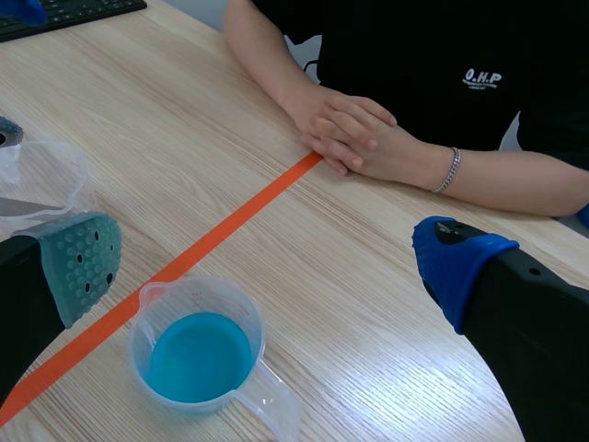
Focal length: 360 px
Input: How far back from the lens is the spot at (x=103, y=32)? I need it in cm.
Output: roughly 62.5 cm
Input: distance the spot at (x=349, y=118) and the spot at (x=401, y=159)
I need it in cm.
Output: roughly 8.8 cm
Input: How far from the spot at (x=103, y=32) is the spot at (x=417, y=187)? I need it in cm.
Output: roughly 59.6 cm
Input: At what distance from the camera does the spot at (x=349, y=118) appear? I need it in cm.
Output: roughly 45.3 cm
Input: What's the distance between the spot at (x=102, y=267) and the spot at (x=545, y=218)? I need it in cm.
Output: roughly 57.1 cm
Input: Tell me how far into the scene the spot at (x=212, y=188) sits, measured from the camera. I need it in cm.
Output: roughly 44.7 cm
